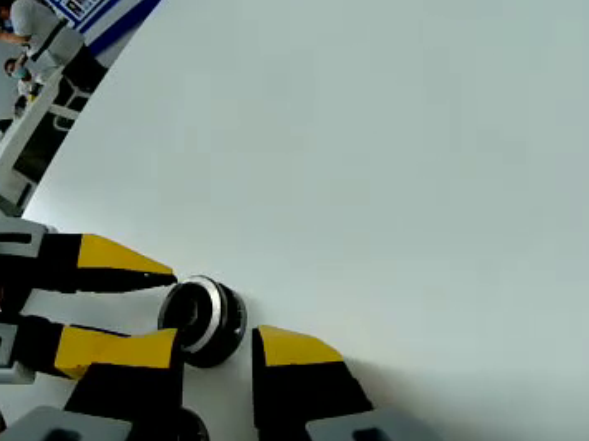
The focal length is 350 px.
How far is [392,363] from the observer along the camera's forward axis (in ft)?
0.388

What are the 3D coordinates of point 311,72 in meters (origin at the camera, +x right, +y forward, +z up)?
(0.014, 0.223, 0.099)

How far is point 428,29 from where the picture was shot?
180 mm

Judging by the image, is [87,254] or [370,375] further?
[87,254]

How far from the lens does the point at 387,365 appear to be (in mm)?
119

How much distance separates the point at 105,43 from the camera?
270.9cm

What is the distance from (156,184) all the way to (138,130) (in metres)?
0.117

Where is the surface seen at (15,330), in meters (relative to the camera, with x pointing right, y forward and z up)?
(-0.117, 0.114, -0.056)

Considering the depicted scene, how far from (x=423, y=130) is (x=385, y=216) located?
0.046 m

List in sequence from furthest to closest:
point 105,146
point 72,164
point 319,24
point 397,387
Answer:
point 72,164, point 105,146, point 319,24, point 397,387

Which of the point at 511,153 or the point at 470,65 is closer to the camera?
the point at 511,153

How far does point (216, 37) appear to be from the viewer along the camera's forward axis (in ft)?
1.140

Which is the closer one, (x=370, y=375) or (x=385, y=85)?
(x=370, y=375)

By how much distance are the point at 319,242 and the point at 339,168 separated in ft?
0.131

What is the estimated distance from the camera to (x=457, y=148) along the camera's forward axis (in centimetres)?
14.2

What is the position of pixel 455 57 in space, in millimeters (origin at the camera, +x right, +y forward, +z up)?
(92, 161, 82)

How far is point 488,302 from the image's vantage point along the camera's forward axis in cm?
11.0

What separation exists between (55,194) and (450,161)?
0.473m

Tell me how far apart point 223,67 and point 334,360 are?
0.932 feet

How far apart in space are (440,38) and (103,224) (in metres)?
0.299

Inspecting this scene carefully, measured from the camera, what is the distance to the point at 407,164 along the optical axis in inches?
6.04

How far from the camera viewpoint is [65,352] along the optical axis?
0.117 m

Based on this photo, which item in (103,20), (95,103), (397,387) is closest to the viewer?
(397,387)
